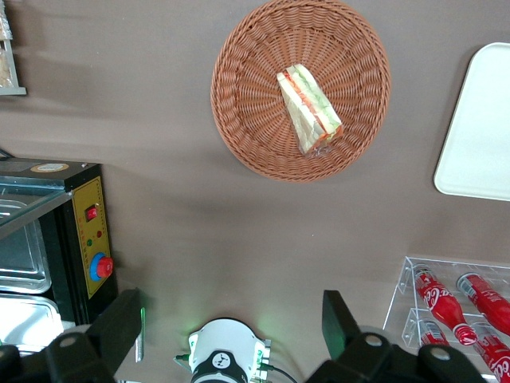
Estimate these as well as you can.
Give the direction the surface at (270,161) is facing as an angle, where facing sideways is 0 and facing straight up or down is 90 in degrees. 31 deg
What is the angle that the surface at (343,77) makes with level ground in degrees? 0 deg
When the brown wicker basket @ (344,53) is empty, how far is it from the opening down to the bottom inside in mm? 46 mm
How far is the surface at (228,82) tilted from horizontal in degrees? 60 deg
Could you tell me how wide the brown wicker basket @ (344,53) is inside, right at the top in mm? 275 mm
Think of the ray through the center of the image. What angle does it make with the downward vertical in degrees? 20 deg
